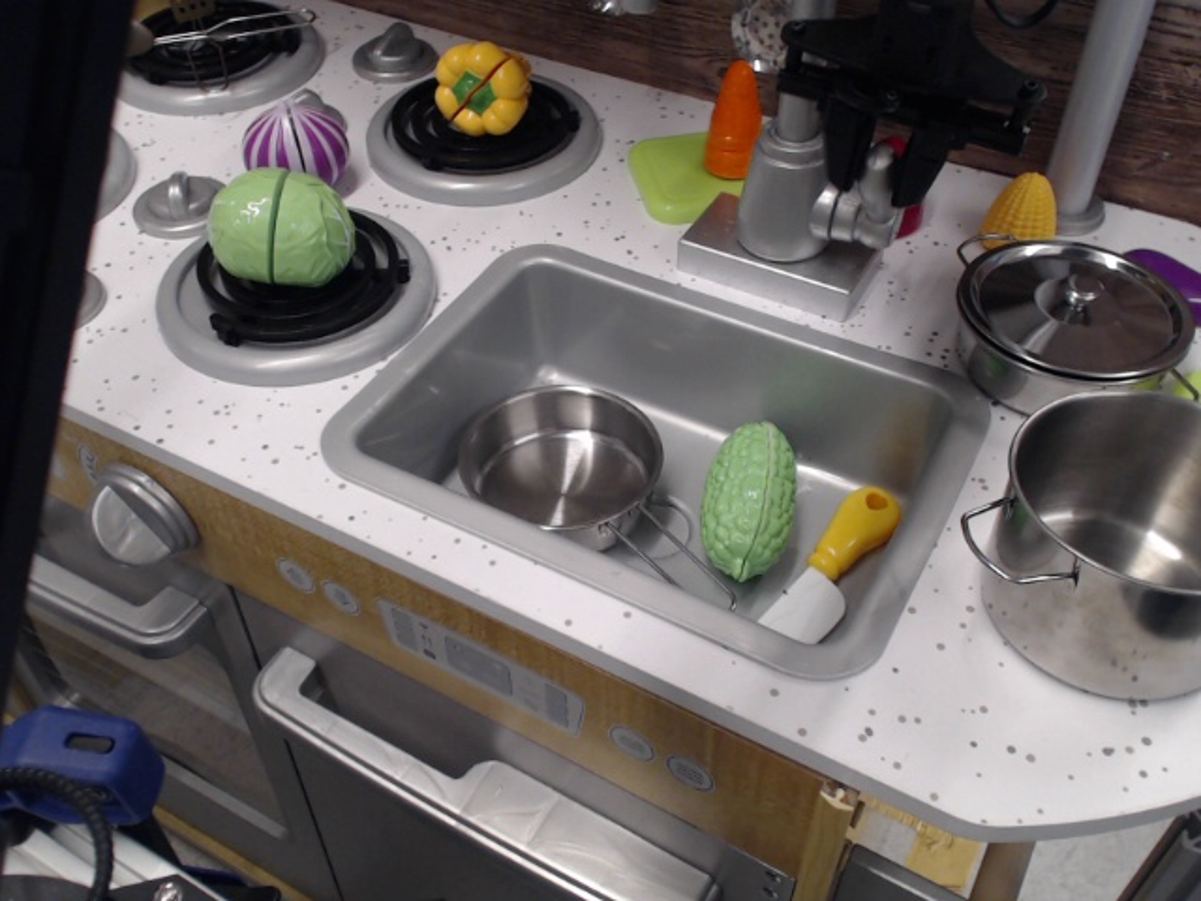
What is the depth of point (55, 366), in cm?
16.2
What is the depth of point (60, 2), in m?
0.14
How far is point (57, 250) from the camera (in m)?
0.15
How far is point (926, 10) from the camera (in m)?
0.41
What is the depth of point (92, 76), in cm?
14.8
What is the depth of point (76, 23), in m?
0.14
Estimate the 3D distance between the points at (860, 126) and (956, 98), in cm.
4.1
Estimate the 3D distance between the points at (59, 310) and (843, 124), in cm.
37.1
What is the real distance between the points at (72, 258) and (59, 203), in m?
0.008
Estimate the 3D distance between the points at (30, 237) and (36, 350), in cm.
1.7
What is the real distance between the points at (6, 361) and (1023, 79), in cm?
39.1
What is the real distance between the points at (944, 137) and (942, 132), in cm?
0.3
